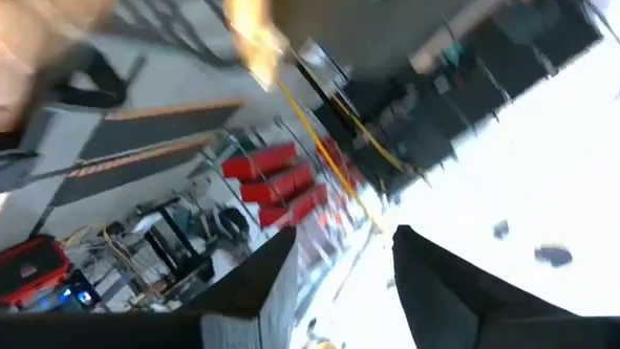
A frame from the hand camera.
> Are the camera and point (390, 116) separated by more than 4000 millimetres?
No.
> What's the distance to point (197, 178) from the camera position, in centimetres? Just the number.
393.8
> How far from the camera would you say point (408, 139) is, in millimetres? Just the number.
2687
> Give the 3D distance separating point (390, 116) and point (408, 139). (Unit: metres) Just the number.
0.230
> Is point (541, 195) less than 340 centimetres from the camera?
Yes.
